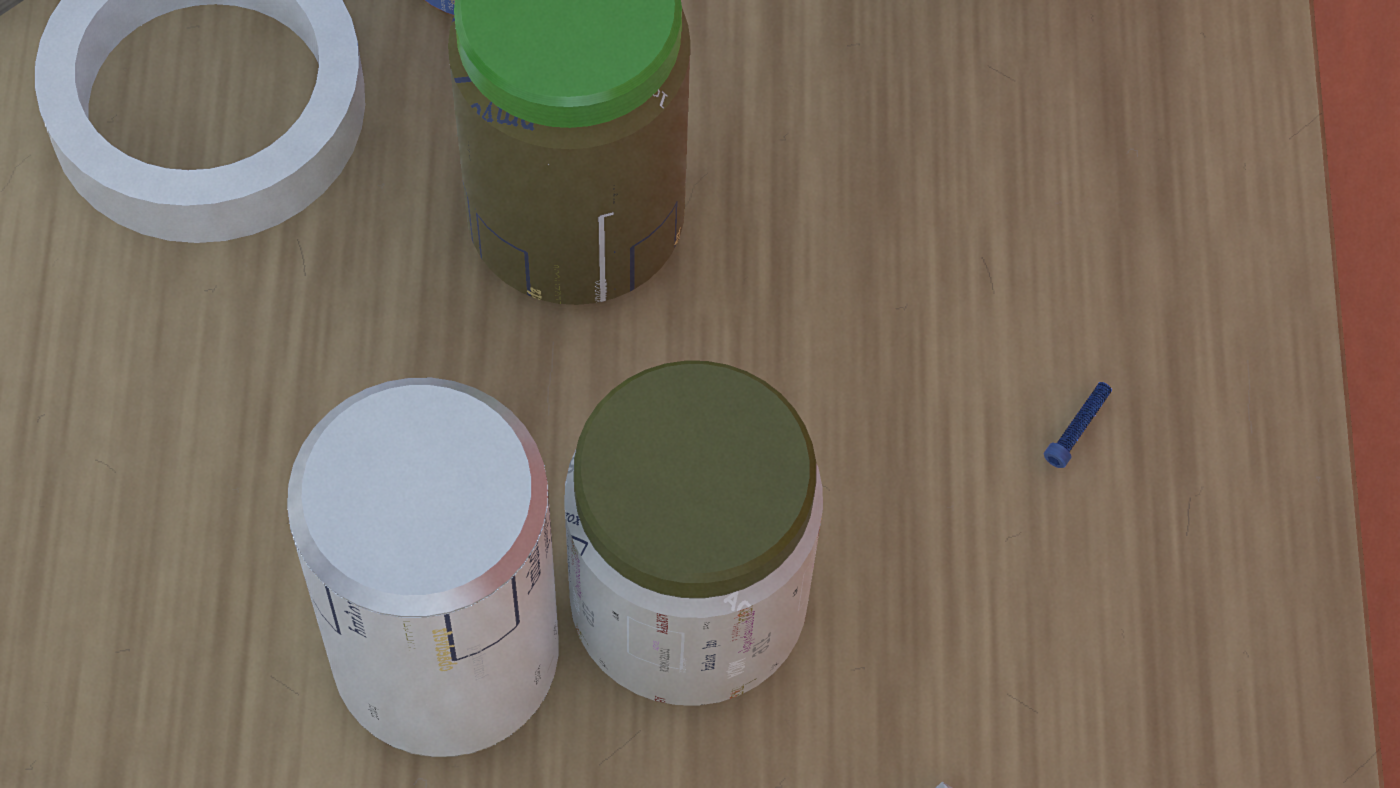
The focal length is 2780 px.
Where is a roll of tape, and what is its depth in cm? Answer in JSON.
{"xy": [201, 192], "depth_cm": 84.9}
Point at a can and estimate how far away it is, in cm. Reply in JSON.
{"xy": [429, 563], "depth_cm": 69.4}
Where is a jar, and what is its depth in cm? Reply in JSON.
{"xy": [692, 531], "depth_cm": 72.6}
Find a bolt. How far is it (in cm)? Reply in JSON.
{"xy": [1077, 427], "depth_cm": 84.1}
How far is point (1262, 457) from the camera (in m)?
0.845
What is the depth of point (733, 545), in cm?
72.4
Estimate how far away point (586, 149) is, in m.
0.771
